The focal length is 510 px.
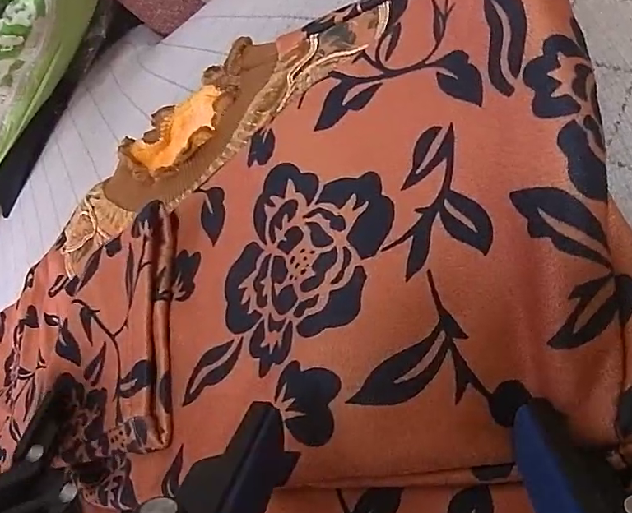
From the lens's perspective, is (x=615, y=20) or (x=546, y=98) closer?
(x=546, y=98)

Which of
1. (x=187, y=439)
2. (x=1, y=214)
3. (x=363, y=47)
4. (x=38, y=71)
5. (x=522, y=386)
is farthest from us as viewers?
(x=1, y=214)

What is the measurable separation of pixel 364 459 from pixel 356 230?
0.215 ft

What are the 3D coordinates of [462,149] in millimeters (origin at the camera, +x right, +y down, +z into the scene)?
(39, -30, 132)

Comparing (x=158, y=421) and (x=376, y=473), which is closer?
(x=376, y=473)

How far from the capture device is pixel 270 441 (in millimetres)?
107

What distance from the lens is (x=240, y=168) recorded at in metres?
0.206

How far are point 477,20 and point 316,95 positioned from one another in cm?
7.1

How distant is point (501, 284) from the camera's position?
11.3 centimetres

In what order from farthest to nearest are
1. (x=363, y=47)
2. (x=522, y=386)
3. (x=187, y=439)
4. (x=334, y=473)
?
(x=363, y=47), (x=187, y=439), (x=334, y=473), (x=522, y=386)

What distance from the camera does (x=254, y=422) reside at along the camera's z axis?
4.15 inches

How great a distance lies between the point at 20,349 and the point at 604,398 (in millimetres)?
406

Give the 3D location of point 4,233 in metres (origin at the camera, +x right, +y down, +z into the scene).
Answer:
(-0.445, -0.036, 0.622)

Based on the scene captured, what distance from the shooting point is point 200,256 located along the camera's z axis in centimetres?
20.5

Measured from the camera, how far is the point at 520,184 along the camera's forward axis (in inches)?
4.52

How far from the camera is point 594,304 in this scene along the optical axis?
0.097 meters

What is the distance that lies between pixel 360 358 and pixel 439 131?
68mm

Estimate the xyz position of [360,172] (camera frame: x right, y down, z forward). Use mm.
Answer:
(14, -26, 157)

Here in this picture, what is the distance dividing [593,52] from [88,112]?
20.79 inches

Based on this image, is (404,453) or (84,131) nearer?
(404,453)

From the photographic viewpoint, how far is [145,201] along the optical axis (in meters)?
0.289

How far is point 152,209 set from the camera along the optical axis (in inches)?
9.03

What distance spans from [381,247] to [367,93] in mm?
62
